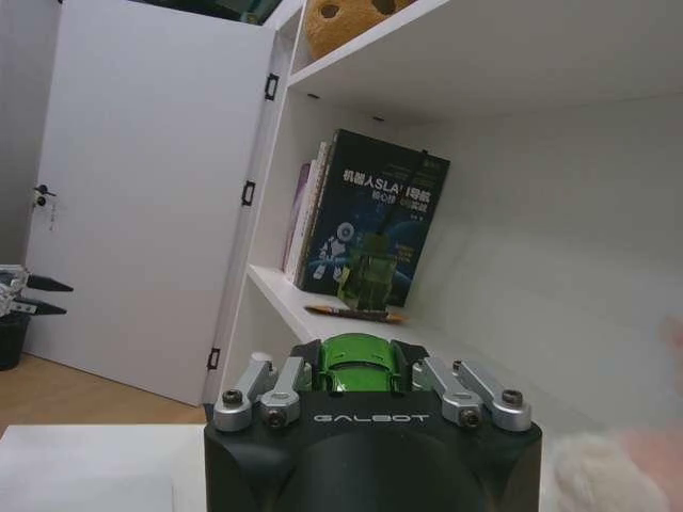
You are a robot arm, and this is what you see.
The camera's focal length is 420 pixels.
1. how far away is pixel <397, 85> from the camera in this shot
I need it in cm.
56.9 cm
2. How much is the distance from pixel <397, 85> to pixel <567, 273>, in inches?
12.8 in
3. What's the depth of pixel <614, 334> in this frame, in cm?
40.2 cm
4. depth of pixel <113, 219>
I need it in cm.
216.4 cm
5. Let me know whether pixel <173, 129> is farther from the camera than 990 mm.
Yes
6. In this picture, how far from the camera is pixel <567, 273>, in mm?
458 mm
